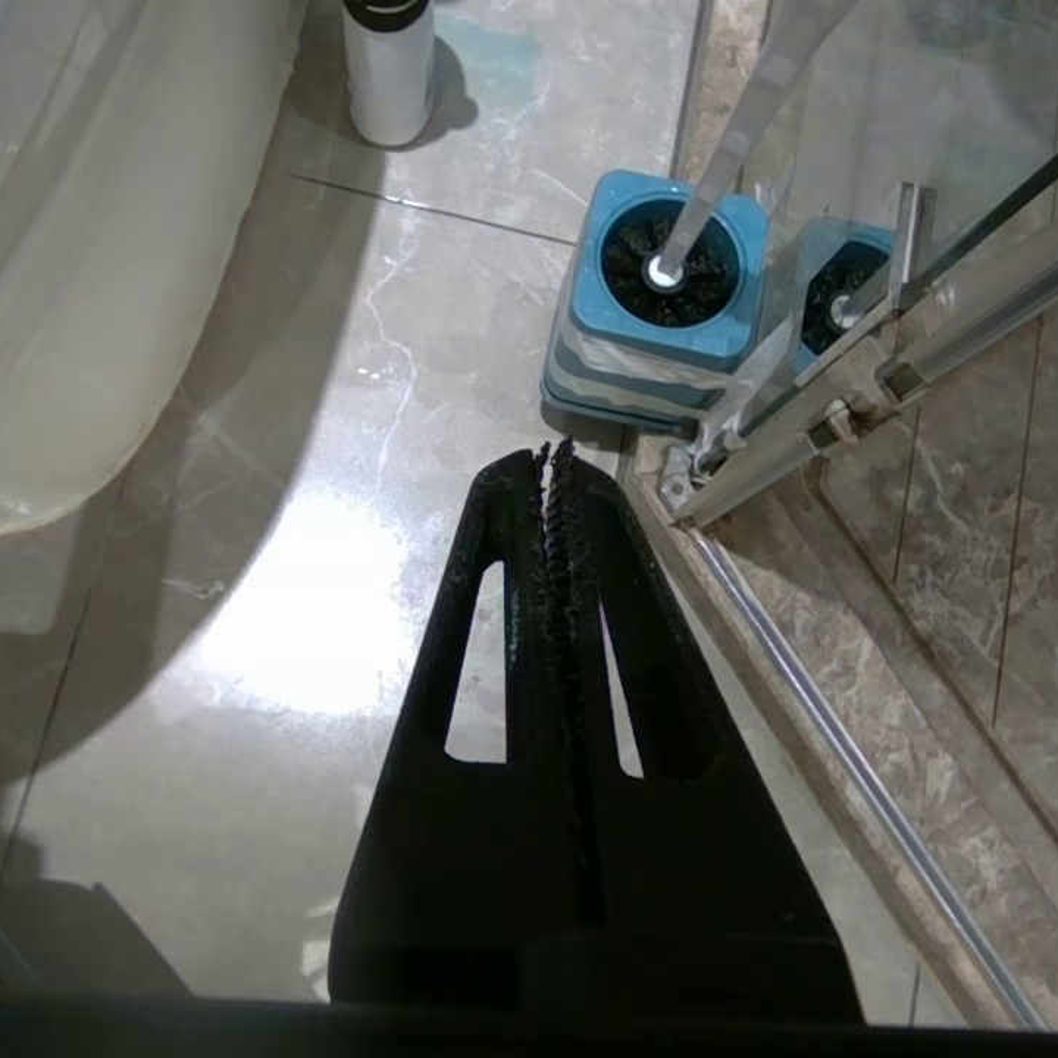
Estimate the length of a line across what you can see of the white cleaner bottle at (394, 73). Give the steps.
Actual span ~ 5.4 cm
Edges: (348, 73), (432, 73)
Apparent span = 432 - 348 = 84 px
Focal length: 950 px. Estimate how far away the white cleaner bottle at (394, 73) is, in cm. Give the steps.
Depth = focal length * actual span / apparent span = 950 * 5.4 / 84 = 61.1 cm
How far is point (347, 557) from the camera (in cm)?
61.2
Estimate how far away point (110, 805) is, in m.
0.57
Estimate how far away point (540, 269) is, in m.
0.66
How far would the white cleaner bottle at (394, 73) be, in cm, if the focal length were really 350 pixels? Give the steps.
Depth = focal length * actual span / apparent span = 350 * 5.4 / 84 = 22.5 cm
